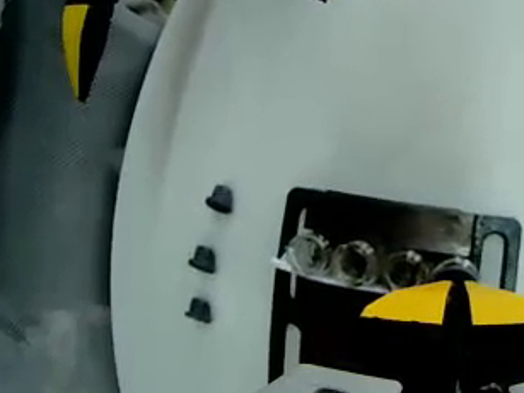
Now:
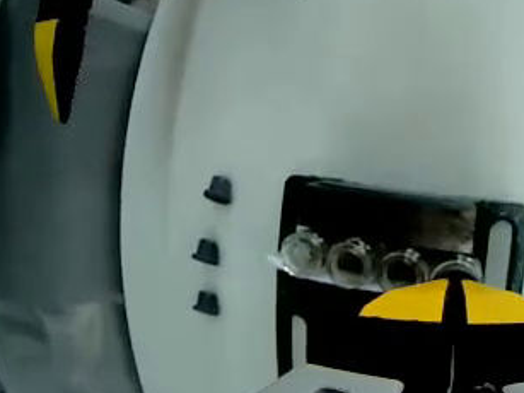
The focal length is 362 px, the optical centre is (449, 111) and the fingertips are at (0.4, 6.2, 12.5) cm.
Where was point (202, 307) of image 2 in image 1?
[195, 313]
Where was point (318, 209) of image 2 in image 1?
[323, 212]
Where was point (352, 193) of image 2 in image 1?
[360, 198]
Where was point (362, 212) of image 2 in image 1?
[369, 215]
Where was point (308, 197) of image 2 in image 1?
[312, 202]
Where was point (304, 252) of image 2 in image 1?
[309, 251]
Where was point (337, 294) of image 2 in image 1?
[339, 295]
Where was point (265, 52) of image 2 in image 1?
[273, 67]
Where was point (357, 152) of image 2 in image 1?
[357, 166]
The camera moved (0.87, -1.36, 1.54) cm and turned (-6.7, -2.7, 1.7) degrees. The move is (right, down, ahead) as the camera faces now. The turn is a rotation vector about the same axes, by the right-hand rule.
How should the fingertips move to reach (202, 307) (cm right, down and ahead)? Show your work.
Match in image 1: (195, 313)
Lens distortion: large, but it mostly cancels out here
Corrected for the turn = (195, 313) rotated by (6.7, 2.7, -1.7) degrees = (238, 262)
Parallax in y = 262 − 307 = -45 px
Pixels from centre = 262 − 111 = 151 px
Depth = (focal length × move down − pixels from centre × move ahead) / parallax = (362 × (-1.36) − 151 × 1.54) / (-45) = (-492.32 − 232.54) / (-45) = -724.86 / (-45) = 16.1 cm
Right of the camera ≈ -15.2 cm
Down from the camera ≈ 12.1 cm
Offset = (right, down, depth) − fingertips = (-15.2, 12.1, 16.1) − (0.4, 6.2, 12.5) = (-15.6, 5.9, 3.6) cm
Between the fingers? no
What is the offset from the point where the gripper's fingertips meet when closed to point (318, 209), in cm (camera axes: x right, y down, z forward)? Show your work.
Match in image 1: (323, 212)
Lens distortion: large, but it mostly cancels out here
Corrected for the turn = (323, 212) rotated by (6.7, 2.7, -1.7) degrees = (347, 170)
Parallax in y = 170 − 209 = -39 px
Pixels from centre = 170 − 111 = 59 px
Depth = (focal length × move down − pixels from centre × move ahead) / parallax = (362 × (-1.36) − 59 × 1.54) / (-39) = (-492.32 − 90.86) / (-39) = -583.18 / (-39) = 15.0 cm
Right of the camera ≈ -5.8 cm
Down from the camera ≈ 4.3 cm
Offset = (right, down, depth) − fingertips = (-5.8, 4.3, 15.0) − (0.4, 6.2, 12.5) = (-6.2, -1.9, 2.5) cm
Between the fingers? no
